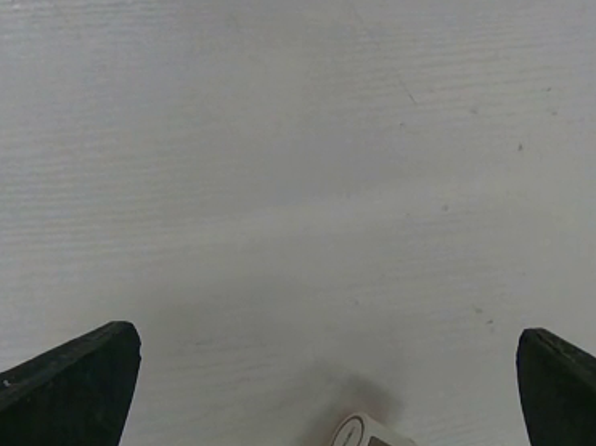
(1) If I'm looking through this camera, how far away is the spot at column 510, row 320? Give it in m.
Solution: 0.260 metres
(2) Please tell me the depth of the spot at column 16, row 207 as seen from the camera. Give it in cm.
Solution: 21.3 centimetres
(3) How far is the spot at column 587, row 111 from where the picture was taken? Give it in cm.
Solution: 25.1 centimetres
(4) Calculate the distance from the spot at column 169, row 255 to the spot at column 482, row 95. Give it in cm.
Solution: 13.2 centimetres
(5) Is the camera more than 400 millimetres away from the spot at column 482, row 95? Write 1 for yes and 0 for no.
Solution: 0
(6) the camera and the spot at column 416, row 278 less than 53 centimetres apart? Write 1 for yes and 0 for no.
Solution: 1
